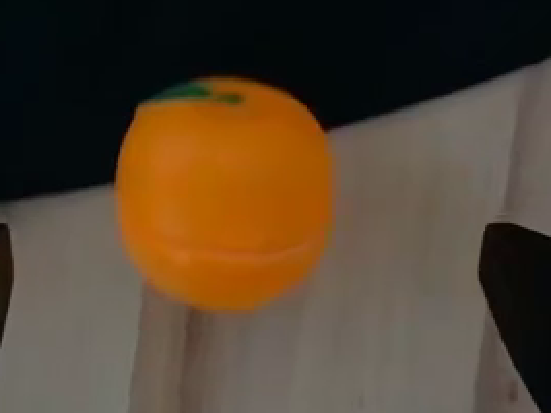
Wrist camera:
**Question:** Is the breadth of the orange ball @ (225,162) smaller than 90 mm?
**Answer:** yes

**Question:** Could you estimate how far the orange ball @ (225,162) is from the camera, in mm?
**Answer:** 143

